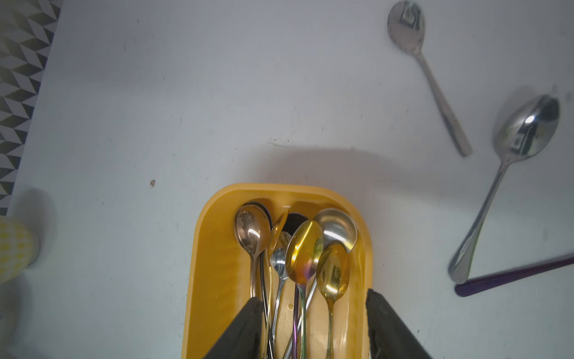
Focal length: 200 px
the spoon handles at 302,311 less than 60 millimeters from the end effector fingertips no
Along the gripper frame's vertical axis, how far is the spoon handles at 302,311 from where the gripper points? down by 121 millimeters
